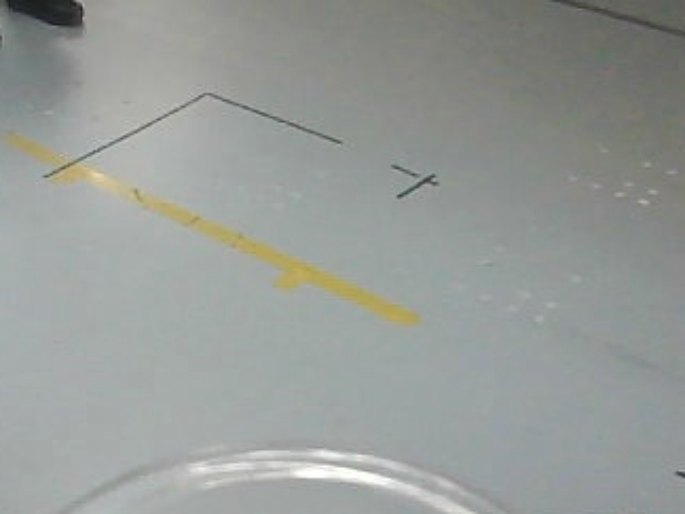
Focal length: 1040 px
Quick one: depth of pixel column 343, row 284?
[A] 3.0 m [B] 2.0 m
[B] 2.0 m
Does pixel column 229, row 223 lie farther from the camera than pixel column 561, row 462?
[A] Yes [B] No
[A] Yes
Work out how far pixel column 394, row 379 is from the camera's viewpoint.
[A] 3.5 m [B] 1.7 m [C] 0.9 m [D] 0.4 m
[B] 1.7 m
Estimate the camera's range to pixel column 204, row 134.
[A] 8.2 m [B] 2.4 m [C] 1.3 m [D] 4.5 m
[B] 2.4 m
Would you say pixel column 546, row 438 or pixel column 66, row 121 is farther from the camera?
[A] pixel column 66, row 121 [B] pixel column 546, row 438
[A] pixel column 66, row 121
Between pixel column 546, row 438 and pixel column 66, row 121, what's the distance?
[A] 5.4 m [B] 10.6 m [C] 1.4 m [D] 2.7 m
[C] 1.4 m
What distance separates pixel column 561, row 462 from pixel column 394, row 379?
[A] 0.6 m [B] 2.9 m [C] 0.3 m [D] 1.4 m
[C] 0.3 m
